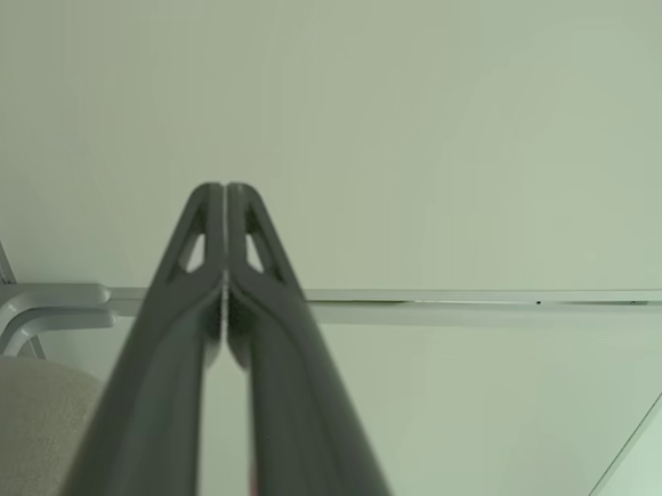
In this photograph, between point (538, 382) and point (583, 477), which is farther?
point (583, 477)

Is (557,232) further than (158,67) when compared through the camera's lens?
Yes

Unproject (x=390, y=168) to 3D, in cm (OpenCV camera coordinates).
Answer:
(7.9, -10.8, 76.8)

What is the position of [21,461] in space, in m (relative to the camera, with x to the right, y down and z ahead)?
(-0.357, 0.254, 0.598)

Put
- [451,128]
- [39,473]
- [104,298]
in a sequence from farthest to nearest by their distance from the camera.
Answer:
[104,298], [451,128], [39,473]

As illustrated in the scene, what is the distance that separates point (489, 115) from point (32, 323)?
779 millimetres

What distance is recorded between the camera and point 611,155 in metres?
0.771

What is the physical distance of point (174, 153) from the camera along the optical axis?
2.372 feet

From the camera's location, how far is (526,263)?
2.921 feet

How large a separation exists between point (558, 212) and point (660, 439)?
1.631 feet

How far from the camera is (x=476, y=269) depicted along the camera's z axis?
0.888 m

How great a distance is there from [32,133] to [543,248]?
0.739 metres

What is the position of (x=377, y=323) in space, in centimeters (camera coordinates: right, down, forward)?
(6.5, 10.9, 85.3)

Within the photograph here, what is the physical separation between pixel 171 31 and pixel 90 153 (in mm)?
208

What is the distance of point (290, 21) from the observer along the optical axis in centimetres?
63.6

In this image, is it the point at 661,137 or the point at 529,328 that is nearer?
the point at 661,137

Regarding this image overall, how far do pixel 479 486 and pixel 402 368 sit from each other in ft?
1.279

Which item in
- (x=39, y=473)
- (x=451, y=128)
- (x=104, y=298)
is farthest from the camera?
(x=104, y=298)

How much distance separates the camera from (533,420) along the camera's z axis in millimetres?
1025

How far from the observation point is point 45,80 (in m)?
0.630

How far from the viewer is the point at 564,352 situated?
923 mm

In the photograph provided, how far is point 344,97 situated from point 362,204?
0.533ft

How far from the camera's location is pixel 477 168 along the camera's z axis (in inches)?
30.72
